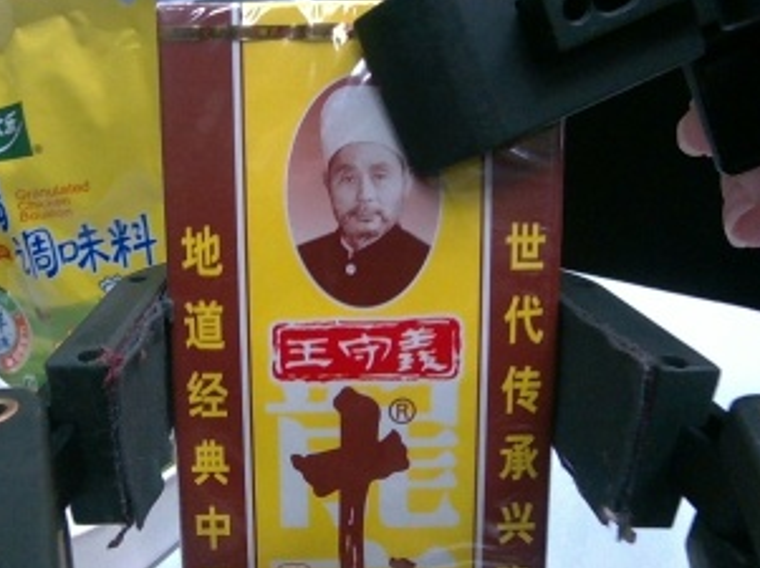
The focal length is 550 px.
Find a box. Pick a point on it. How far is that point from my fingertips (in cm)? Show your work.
Where the fingertips would meet: at (349, 322), depth ≈ 11.4 cm
Box: at (362, 362), depth ≈ 7.6 cm
Ahead = object depth - fingertip depth = 7.6 - 11.4 = -3.8 cm
Right of the fingertips ≈ -0.1 cm
Down from the fingertips ≈ 0.3 cm
Distance = √(ahead² + right² + down²) = √((-3.8)² + (-0.1)² + 0.3²) = 3.8 cm
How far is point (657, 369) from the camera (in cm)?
6.1
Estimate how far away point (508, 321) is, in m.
0.076
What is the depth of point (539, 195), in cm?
7.3
